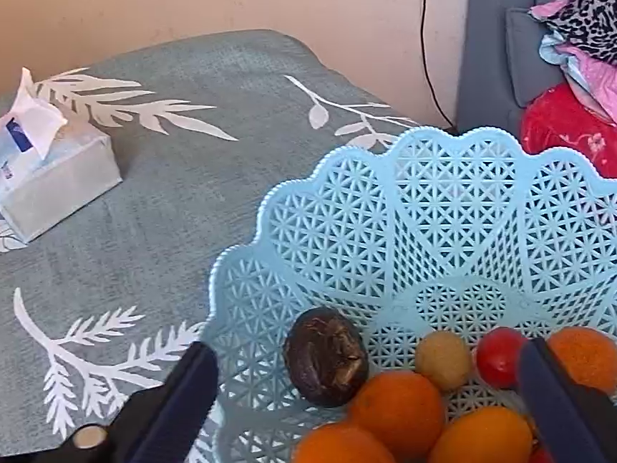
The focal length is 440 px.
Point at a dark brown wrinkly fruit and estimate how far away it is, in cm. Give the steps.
Pixel: (326, 359)
Edge pixels: (293, 325), (358, 390)
Span in pixels = √((358 - 293)² + (390 - 325)²) = 92 px
Actual span ≈ 3.6 cm
Distance = focal length · actual span / span in pixels = 440 · 3.6 / 92 = 17.2 cm
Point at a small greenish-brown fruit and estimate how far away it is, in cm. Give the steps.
Pixel: (441, 352)
Edge pixels: (420, 340), (468, 377)
Span in pixels = √((468 - 420)² + (377 - 340)²) = 61 px
Actual span ≈ 2.5 cm
Distance = focal length · actual span / span in pixels = 440 · 2.5 / 61 = 18.0 cm
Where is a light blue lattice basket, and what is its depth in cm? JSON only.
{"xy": [469, 236], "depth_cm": 23.3}
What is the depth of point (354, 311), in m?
0.21
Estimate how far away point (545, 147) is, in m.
1.28
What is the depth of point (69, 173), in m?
0.25
